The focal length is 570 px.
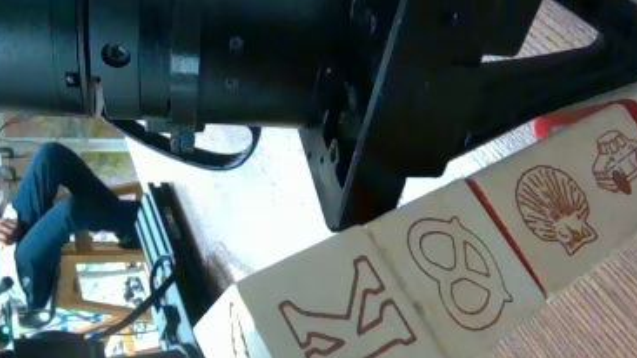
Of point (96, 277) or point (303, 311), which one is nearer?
point (303, 311)

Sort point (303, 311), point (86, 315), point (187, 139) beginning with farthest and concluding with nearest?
point (86, 315)
point (187, 139)
point (303, 311)

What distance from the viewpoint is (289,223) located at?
0.353 meters

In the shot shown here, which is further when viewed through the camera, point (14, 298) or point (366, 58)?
point (14, 298)

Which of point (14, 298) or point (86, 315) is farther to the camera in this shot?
point (86, 315)

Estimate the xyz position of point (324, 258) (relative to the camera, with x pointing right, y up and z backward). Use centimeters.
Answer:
(0.1, -1.5, -10.5)

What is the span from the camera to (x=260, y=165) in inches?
15.06

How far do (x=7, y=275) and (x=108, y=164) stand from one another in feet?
2.151

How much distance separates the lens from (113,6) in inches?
4.59

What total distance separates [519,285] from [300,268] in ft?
0.159

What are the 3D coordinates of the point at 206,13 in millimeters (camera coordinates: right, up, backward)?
(-24, 36, -121)

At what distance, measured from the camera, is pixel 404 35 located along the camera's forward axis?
105 mm

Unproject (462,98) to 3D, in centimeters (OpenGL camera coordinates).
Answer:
(2.8, 1.6, -11.8)

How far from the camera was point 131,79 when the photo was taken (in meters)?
0.124

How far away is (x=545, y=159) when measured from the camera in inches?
5.50

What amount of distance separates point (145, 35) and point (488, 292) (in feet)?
0.292

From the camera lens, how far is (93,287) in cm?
189.2

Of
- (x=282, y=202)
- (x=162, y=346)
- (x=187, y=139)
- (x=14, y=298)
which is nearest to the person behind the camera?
(x=187, y=139)

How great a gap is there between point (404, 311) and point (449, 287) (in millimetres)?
12

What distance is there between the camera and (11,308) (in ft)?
5.297

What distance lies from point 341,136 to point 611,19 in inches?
3.31

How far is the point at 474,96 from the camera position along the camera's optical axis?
11.8 centimetres

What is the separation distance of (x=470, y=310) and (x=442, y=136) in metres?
0.036
